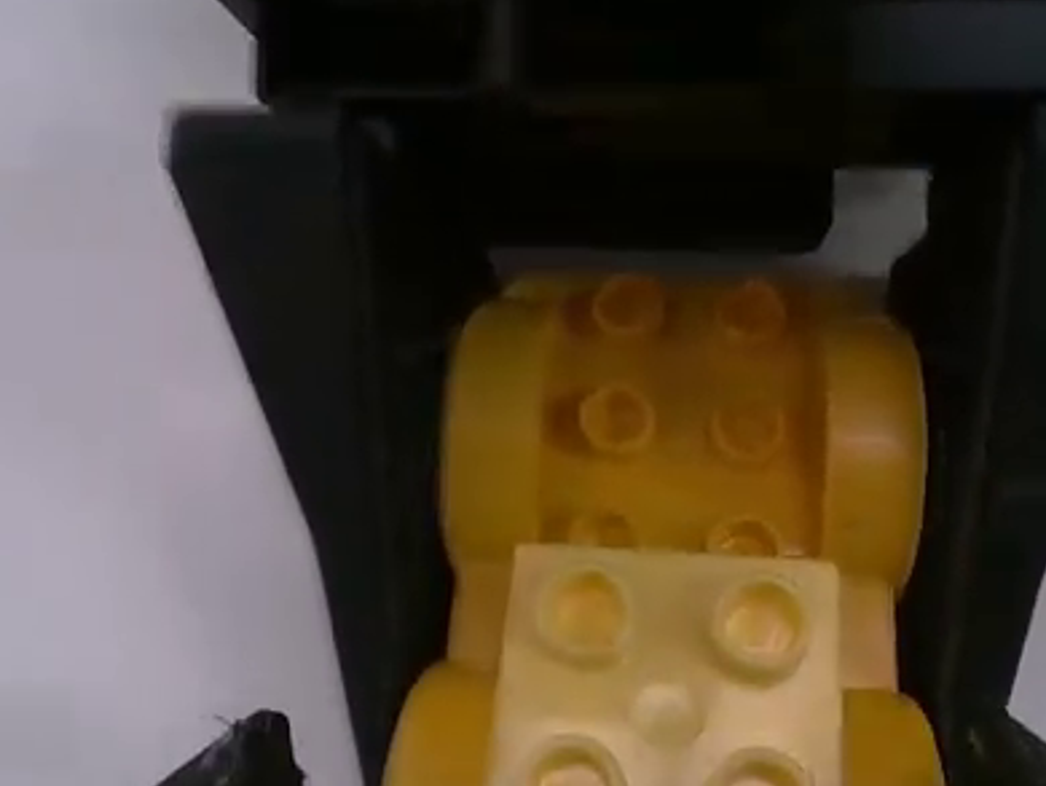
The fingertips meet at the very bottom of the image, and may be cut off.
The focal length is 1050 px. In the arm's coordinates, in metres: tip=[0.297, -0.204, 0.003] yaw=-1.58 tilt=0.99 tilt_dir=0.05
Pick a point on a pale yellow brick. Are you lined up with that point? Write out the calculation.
Pale yellow brick: pixel (658, 680)
Where the gripper would land if lowered straight down: (618, 773)
Error right in the picture ≈ 0.004 m
Error up in the picture ≈ 0.008 m
Picture right, in the arm's axes = (cos(yaw), sin(yaw)) = (cos(-1.58), sin(-1.58)) = (-0.009, -1.000)
Picture up, in the arm's axes = (-sin(yaw), cos(yaw)) = (1.000, -0.009)
Move = error right × picture right + error up × picture up = 0.004 × (-0.009, -1.000) + 0.008 × (1.000, -0.009) = (0.008, -0.004) m
Goal = tip + move = (0.297, -0.204) + (0.008, -0.004) = (0.305, -0.208) m
Distance to move = √(0.008² + (-0.004)²) = 0.009 m
Lined up (within 0.02 m)? 0.009 < 0.02, so yes
